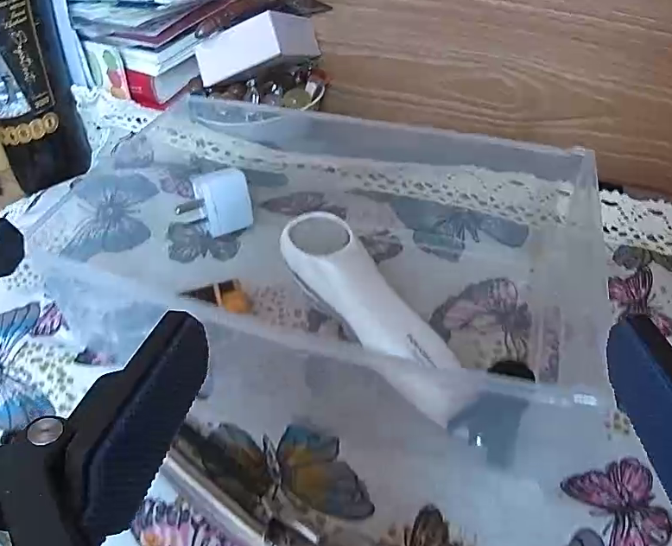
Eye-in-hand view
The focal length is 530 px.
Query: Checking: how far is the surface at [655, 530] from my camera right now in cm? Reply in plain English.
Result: Depth: 18.0 centimetres.
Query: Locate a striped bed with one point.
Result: I don't see any striped bed in this image.
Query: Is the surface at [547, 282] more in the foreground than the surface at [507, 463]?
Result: no
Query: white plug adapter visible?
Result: yes
